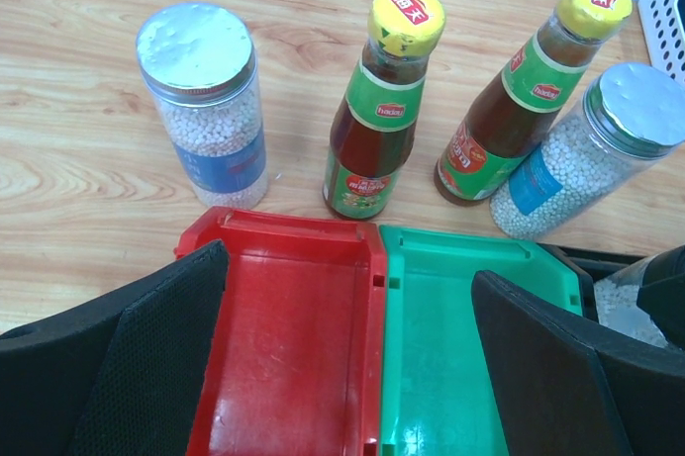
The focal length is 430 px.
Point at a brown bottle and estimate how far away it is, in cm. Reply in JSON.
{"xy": [514, 110], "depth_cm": 25.6}
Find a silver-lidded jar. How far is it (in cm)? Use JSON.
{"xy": [631, 122], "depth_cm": 22.6}
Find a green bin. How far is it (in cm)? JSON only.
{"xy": [440, 421], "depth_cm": 29.6}
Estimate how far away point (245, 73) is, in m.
0.215
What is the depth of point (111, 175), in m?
0.337
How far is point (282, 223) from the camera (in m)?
0.302
